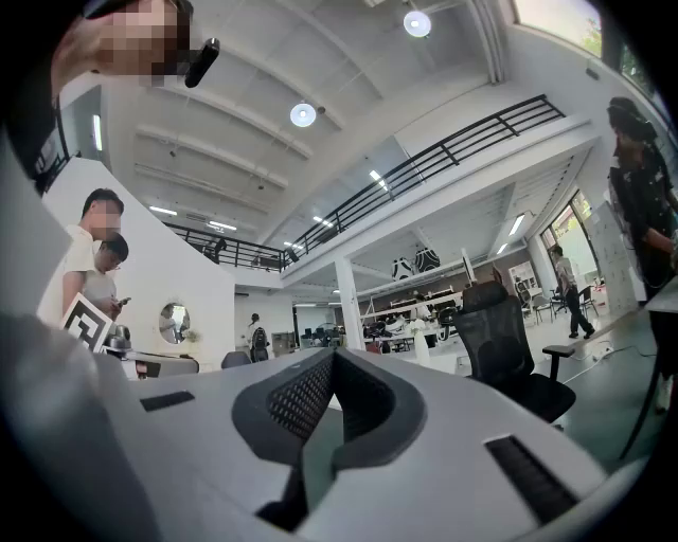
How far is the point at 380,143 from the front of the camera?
128.34 inches

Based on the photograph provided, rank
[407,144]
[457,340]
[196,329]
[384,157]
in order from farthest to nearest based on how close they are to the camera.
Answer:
[384,157] → [407,144] → [457,340] → [196,329]

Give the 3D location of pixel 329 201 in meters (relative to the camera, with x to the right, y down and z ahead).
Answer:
(-0.341, -2.990, 6.764)

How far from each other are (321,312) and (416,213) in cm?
639.5

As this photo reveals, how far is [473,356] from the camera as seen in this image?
2.570ft

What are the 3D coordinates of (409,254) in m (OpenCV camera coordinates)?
(1.977, -0.401, 4.183)

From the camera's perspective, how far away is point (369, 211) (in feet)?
10.364

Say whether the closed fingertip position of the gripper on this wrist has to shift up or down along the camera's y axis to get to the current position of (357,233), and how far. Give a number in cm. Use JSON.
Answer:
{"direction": "up", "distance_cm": 72.2}

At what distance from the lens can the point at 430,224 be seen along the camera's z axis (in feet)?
9.144

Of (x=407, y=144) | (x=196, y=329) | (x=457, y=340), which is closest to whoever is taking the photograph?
(x=196, y=329)

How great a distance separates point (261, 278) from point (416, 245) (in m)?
4.307

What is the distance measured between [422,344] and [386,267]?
430.9 centimetres

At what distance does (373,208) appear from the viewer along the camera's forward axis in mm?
3094

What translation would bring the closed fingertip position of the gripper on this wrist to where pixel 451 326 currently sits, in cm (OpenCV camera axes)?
(152.2, 71.2, 169.0)

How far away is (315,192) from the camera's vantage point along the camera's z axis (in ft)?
15.027

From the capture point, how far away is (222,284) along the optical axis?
231.1 cm

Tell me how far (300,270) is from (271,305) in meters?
2.245

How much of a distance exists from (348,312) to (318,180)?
384.0cm

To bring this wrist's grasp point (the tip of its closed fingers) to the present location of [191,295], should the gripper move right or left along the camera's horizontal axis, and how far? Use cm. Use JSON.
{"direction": "left", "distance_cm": 210.9}

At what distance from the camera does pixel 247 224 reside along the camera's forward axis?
708.0cm

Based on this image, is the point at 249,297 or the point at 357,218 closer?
the point at 357,218

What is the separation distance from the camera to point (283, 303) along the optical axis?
5.744m

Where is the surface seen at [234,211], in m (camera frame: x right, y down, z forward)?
(-4.646, -2.617, 6.268)

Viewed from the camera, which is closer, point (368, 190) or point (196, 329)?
point (196, 329)

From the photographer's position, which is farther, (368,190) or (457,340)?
(368,190)

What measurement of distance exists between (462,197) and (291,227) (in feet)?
23.668

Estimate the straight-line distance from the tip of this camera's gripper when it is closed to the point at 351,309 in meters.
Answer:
2.866
